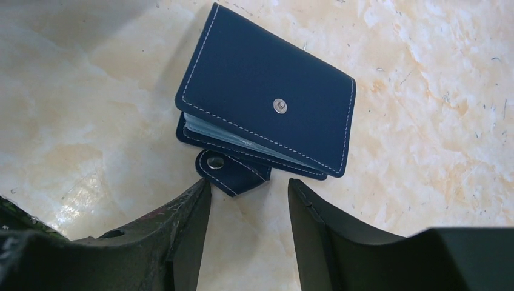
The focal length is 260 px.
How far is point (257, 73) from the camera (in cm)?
13.9
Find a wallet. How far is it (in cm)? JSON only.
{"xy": [265, 99], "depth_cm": 13.7}
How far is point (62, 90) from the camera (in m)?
0.13
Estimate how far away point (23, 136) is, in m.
0.12
